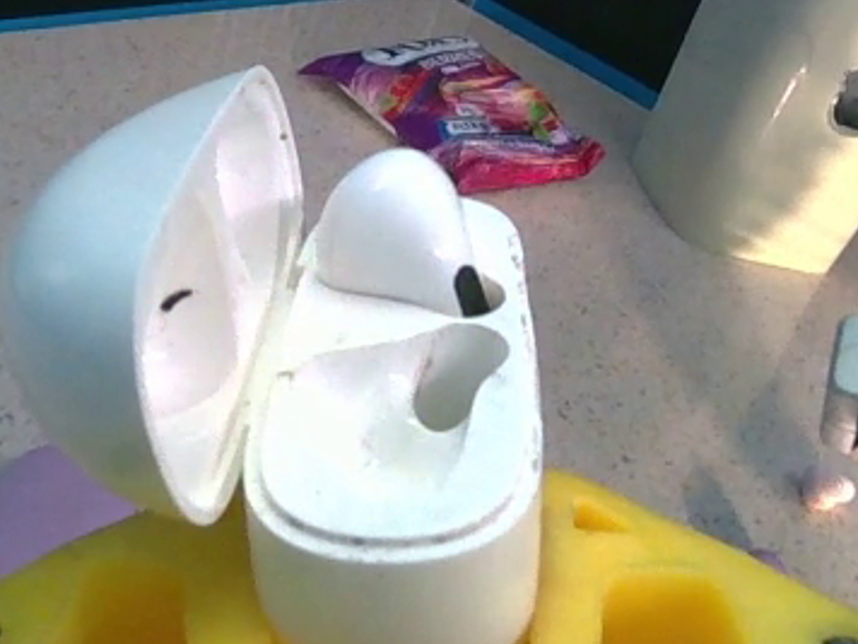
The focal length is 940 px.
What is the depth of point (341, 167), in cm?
52.9
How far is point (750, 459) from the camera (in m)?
0.417
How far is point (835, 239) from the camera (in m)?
0.587
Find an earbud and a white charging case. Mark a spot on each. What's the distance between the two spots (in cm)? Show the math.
Earbud: pixel (391, 242), depth ~ 7.8 cm
White charging case: pixel (189, 358), depth ~ 6.6 cm
Offset in the image plane ~ 1.6 cm
Depth offset = 7.8 - 6.6 = 1.2 cm
Straight-line distance = sqrt(offset in the image plane**2 + depth offset**2) = sqrt(1.6**2 + 1.2**2) = 2.0 cm
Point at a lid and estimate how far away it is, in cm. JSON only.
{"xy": [150, 254], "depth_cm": 6.0}
